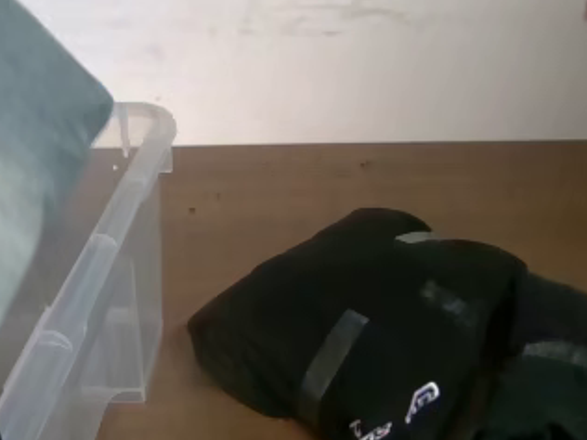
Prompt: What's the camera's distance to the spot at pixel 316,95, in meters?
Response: 0.605 m

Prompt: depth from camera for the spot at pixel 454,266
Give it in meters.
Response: 0.357 m

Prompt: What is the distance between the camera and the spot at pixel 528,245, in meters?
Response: 0.465 m

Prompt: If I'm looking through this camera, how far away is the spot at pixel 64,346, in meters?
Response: 0.179 m

